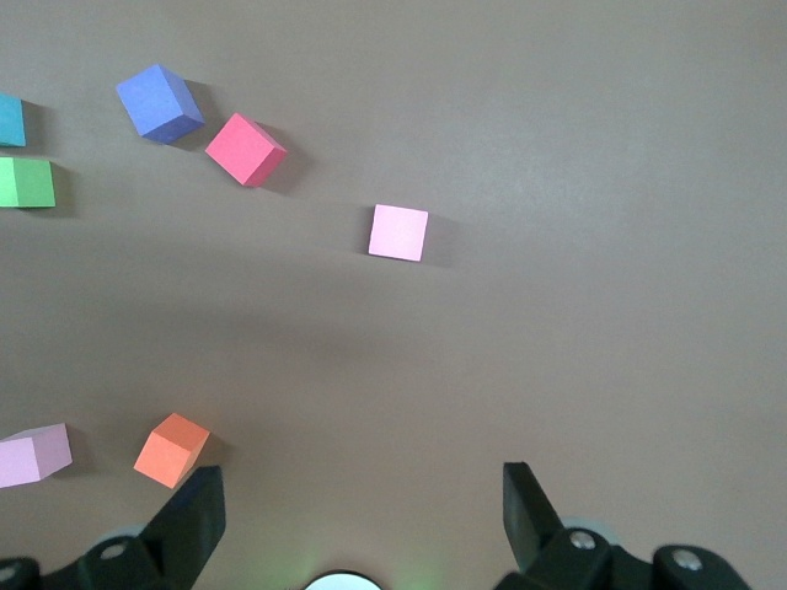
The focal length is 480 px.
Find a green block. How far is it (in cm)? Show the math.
Pixel: (26, 178)
Endpoints: (27, 159), (27, 207)
Size in pixels = 207 - 159 = 48 px
Actual size ≈ 5.9 cm
Depth = focal length * actual size / size in pixels = 480 * 5.9 / 48 = 59.0 cm
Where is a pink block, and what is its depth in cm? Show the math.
Pixel: (244, 150)
Endpoints: (222, 130), (270, 172)
Size in pixels = sqrt((270 - 222)^2 + (172 - 130)^2) = 64 px
Actual size ≈ 7.1 cm
Depth = focal length * actual size / size in pixels = 480 * 7.1 / 64 = 53.2 cm
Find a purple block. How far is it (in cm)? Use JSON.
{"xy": [33, 454], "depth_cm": 63.0}
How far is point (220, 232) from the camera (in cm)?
63.1
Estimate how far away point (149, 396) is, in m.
0.678
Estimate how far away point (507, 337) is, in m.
0.633
